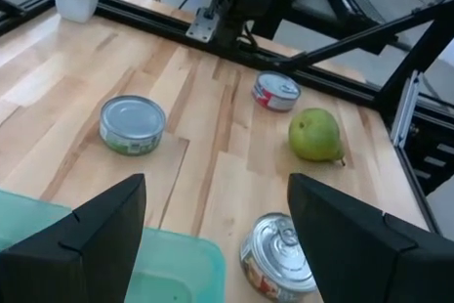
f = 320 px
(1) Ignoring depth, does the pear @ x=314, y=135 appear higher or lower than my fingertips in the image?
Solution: higher
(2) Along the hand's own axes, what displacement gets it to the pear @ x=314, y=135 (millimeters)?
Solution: right by 167 mm / down by 108 mm / forward by 330 mm
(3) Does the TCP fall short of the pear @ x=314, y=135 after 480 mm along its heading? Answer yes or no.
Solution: no
